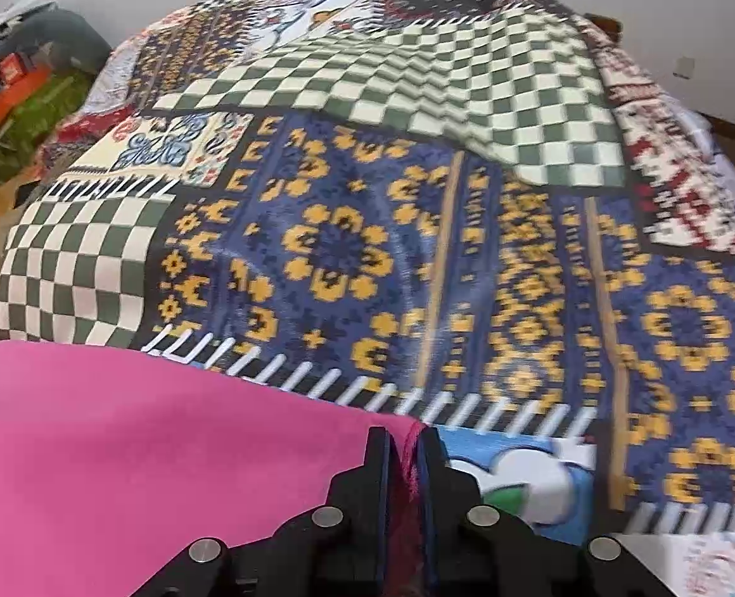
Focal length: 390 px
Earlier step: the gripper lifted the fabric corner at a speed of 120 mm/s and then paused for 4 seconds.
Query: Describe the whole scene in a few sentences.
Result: A black two-fingered gripper is holding the edge of a plain pink cloth. Beneath and beyond it is a large patchwork-print cover with checkered, floral and geometric panels. A pale wall and a pile of colorful items can be seen in the background.
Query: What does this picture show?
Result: It shows a black gripper pinching a pink cloth over a colorful patchwork-patterned cover.
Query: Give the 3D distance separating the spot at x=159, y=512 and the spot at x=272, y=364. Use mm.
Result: about 65 mm
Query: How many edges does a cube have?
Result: A cube has 12 edges.
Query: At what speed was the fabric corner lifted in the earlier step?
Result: The fabric corner was lifted at 120 mm/s.
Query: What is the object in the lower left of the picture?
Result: It is a piece of plain pink cloth.
